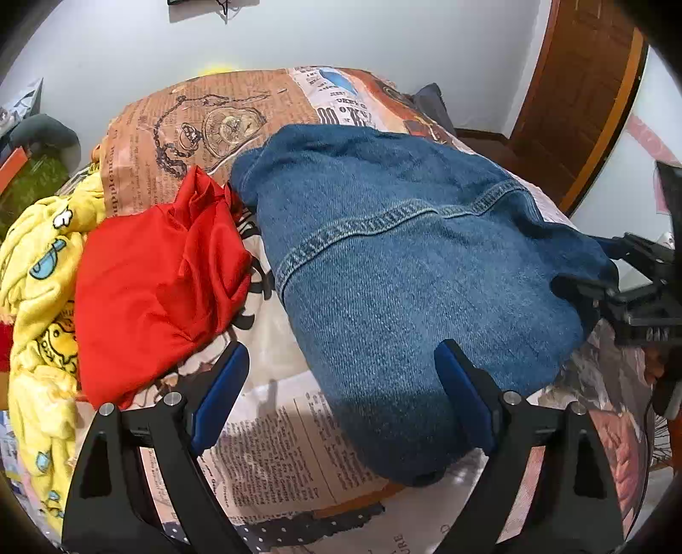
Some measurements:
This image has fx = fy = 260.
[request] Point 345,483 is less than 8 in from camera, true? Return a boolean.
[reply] true
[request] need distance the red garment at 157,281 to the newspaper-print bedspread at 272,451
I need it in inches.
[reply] 7.2 in
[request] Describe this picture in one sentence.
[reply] A gripper with dark jaws is over a bed where blue denim, red cloth and yellow printed fabric lie on a patterned cover, with another black gripper at the right and a brown door behind.
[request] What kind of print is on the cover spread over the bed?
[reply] Newspaper-style text and pictures
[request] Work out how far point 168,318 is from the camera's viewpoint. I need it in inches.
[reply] 7.6 in
